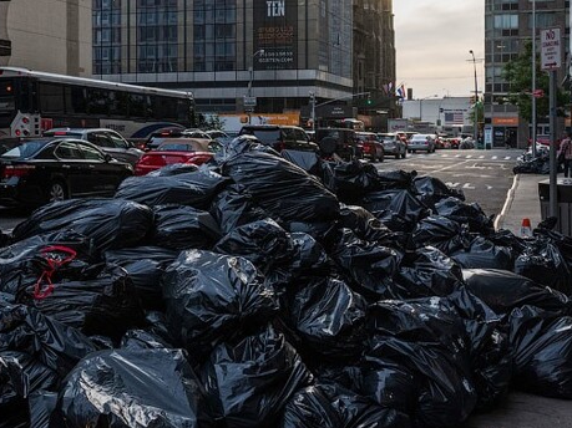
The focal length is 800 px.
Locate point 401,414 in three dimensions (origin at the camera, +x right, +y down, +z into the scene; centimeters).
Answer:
(57, 98, 406)

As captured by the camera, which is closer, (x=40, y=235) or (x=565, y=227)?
(x=40, y=235)

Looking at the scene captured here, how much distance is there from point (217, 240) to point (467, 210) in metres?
3.90

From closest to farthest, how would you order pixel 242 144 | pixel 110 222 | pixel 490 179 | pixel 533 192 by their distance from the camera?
pixel 110 222
pixel 242 144
pixel 533 192
pixel 490 179

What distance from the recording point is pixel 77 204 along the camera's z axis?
6072mm

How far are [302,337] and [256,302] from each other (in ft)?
1.98

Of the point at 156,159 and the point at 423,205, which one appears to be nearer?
the point at 423,205

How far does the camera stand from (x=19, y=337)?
3.78 metres

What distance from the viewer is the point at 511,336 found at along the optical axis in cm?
532

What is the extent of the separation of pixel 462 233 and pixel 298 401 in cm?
450

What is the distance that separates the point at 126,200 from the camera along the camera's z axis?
586 centimetres

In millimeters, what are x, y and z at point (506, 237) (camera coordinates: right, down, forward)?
(2135, 213, 7921)

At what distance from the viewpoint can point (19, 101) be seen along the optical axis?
1013 inches

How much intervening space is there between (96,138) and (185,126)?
1635 cm

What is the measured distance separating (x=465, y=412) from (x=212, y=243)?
205cm

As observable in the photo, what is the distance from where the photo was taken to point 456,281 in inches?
231

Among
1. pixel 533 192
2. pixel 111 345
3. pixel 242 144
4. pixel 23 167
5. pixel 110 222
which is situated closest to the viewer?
pixel 111 345

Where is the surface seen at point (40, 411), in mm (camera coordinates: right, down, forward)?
(-1009, 806, 3309)

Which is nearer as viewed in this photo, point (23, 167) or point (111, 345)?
point (111, 345)

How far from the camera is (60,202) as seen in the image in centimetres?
634

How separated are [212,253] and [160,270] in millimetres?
361

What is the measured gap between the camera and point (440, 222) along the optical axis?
7794 mm

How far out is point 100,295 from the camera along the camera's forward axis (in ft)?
13.6
